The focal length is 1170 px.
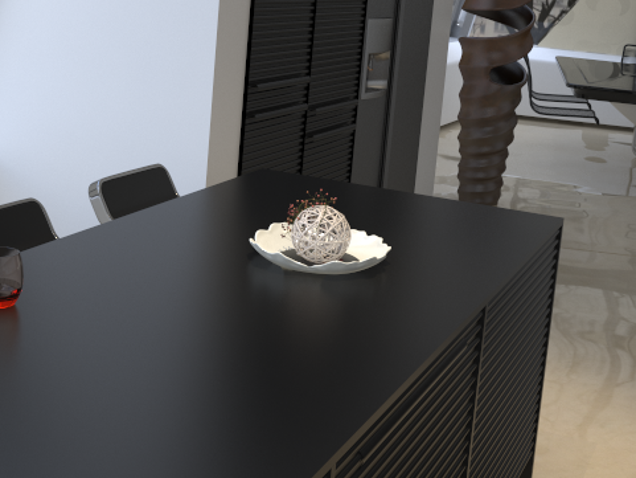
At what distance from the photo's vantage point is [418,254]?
9.73ft

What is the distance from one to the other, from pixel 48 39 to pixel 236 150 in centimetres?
85

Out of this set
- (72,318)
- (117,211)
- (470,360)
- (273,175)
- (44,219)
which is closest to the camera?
(72,318)

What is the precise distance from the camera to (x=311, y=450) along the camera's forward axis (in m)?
1.81

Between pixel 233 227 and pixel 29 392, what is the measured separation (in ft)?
3.92

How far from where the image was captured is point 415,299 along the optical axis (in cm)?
259

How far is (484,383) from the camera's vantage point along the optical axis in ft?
9.25

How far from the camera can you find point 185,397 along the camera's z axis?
1.97m

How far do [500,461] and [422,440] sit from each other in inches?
37.3

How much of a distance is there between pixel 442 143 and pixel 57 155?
18.4ft

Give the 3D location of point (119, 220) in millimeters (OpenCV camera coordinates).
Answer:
(-504, -50, 3060)

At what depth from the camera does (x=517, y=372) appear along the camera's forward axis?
3.24m

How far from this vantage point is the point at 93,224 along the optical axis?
4.72 m

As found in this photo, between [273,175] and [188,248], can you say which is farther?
[273,175]

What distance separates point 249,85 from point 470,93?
3062mm

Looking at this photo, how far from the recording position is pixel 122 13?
14.7 feet

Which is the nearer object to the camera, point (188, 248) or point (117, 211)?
point (188, 248)

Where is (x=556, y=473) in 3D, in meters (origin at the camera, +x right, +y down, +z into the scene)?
(0.77, 0.75, 3.80)

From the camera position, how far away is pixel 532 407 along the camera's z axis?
3.54 metres

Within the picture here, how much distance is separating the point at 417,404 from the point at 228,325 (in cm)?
40

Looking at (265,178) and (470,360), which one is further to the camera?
(265,178)

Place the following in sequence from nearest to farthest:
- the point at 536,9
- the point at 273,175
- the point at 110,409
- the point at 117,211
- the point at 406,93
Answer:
1. the point at 110,409
2. the point at 117,211
3. the point at 273,175
4. the point at 406,93
5. the point at 536,9

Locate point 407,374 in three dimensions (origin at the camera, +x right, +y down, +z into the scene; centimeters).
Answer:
(16, 24, 215)
